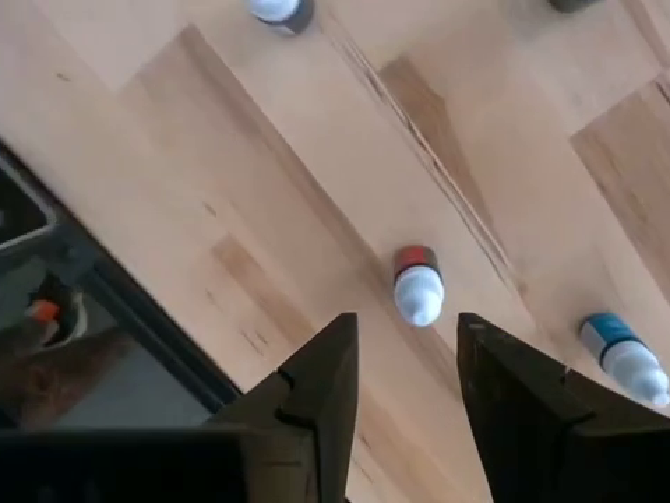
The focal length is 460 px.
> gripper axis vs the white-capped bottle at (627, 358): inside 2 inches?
nope
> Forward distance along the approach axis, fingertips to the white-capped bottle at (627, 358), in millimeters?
Roughly 49 millimeters.
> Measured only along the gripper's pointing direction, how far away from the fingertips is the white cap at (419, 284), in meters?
Approx. 0.047 meters.
